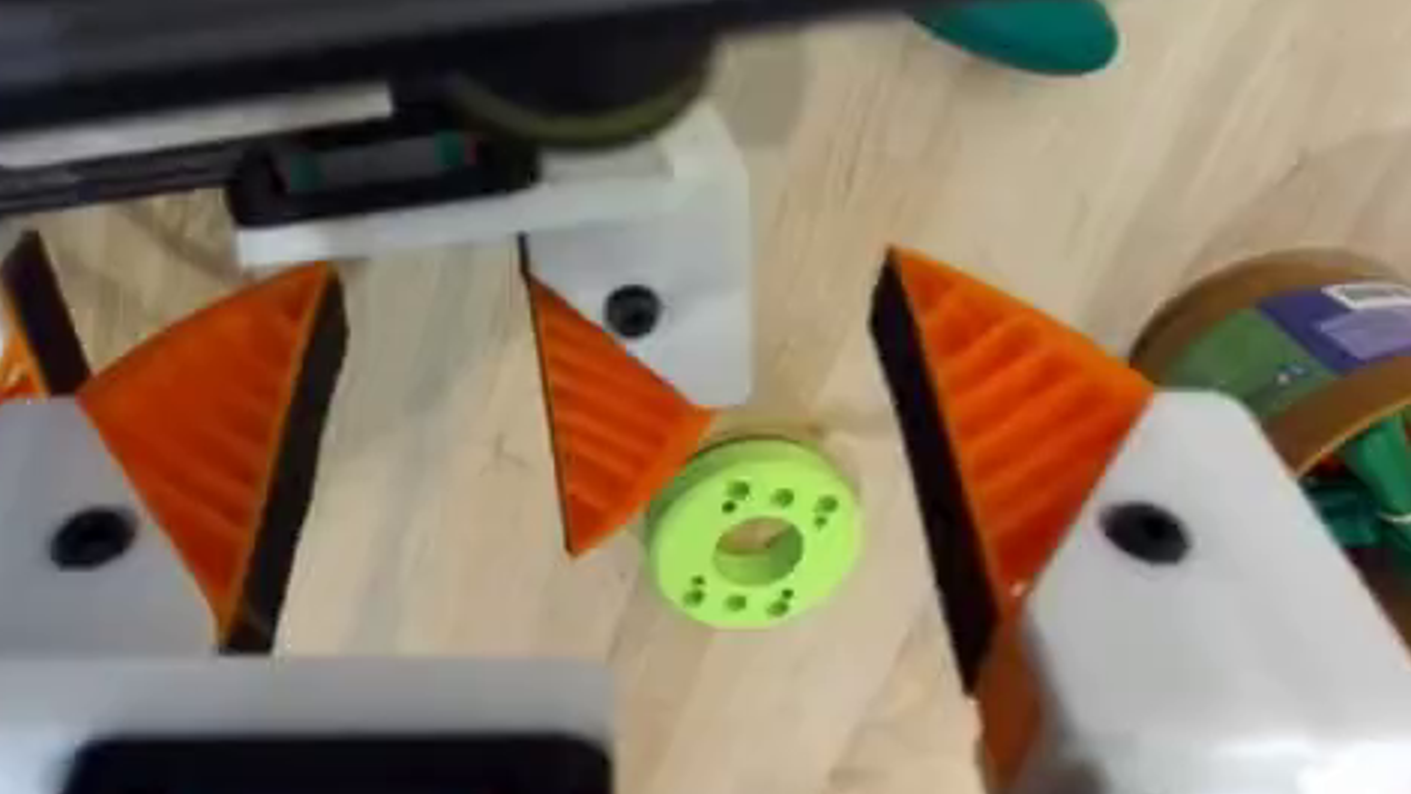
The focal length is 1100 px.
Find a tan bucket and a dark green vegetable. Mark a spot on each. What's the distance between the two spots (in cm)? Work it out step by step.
Tan bucket: pixel (1340, 382), depth ~ 36.3 cm
Dark green vegetable: pixel (1023, 28), depth ~ 34.9 cm
Gap across the image ~ 15.9 cm
Depth gap = 36.3 - 34.9 = 1.4 cm
Straight-line distance = sqrt(gap across the image**2 + depth gap**2) = sqrt(15.9**2 + 1.4**2) = 16.0 cm
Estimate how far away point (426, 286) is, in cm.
40.0
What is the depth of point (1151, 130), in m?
0.40
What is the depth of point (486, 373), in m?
0.42
